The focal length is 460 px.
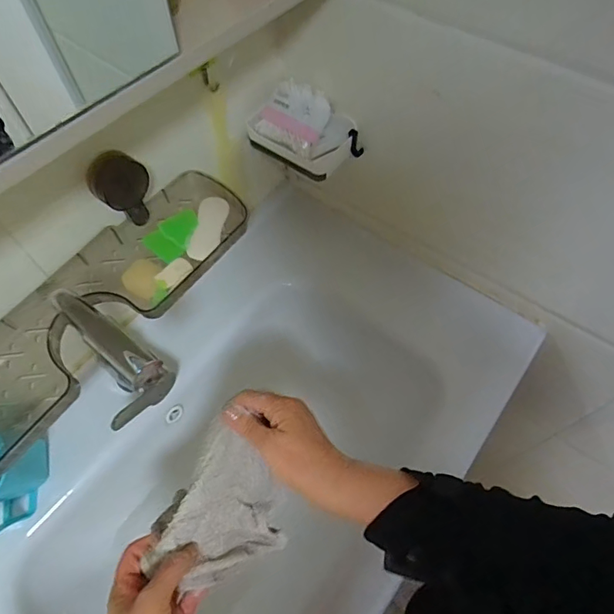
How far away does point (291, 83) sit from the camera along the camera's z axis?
1.975 ft

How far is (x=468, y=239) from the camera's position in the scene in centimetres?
65.2

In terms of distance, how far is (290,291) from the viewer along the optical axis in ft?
2.334

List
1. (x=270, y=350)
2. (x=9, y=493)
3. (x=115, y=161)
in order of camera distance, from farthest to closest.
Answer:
(x=270, y=350) → (x=9, y=493) → (x=115, y=161)

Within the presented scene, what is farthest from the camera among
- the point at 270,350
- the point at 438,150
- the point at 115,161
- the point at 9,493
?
the point at 270,350

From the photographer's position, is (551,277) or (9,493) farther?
(551,277)

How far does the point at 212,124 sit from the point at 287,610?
56.9 centimetres

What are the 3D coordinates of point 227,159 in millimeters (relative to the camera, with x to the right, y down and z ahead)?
(-107, -198, 614)

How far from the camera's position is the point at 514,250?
629mm

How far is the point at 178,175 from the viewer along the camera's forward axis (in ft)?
1.833

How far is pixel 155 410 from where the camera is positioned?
24.32 inches

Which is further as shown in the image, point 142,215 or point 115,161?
point 142,215

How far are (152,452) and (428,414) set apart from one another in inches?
14.98

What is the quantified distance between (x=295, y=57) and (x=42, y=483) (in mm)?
617

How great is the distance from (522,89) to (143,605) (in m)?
0.618

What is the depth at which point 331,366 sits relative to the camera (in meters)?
0.701

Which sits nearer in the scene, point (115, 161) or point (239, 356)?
point (115, 161)

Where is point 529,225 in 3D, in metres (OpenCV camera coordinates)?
(0.293, -0.107, 0.599)

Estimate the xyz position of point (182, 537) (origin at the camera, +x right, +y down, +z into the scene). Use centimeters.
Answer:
(-10.8, 20.0, 39.6)

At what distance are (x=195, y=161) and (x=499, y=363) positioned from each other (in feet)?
1.605

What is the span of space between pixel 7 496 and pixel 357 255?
1.833 ft

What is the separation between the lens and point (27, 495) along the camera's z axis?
54.5cm

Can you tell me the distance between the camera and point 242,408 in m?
0.413
